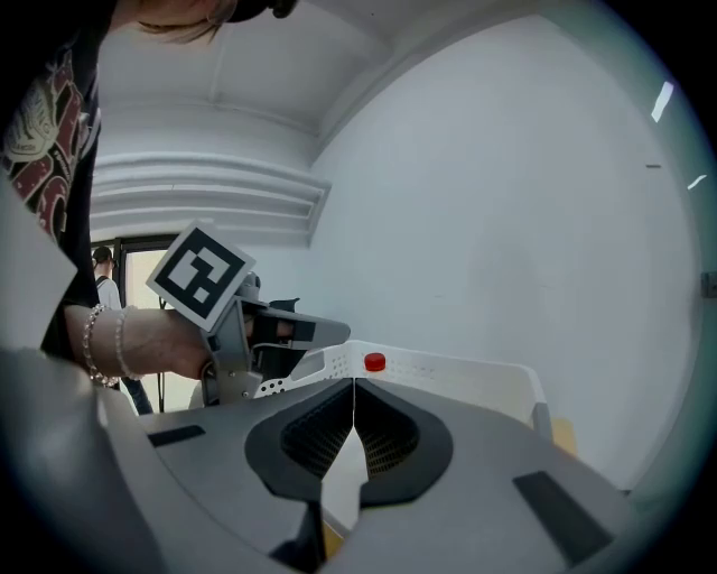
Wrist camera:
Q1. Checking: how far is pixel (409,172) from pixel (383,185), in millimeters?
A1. 187 mm

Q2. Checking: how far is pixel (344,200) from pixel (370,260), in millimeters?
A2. 558 mm

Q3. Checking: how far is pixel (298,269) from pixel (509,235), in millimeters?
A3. 1623 mm

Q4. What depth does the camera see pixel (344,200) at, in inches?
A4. 47.9 in

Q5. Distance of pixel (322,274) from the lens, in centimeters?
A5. 151.3 cm

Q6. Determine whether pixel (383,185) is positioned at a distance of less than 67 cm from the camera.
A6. No

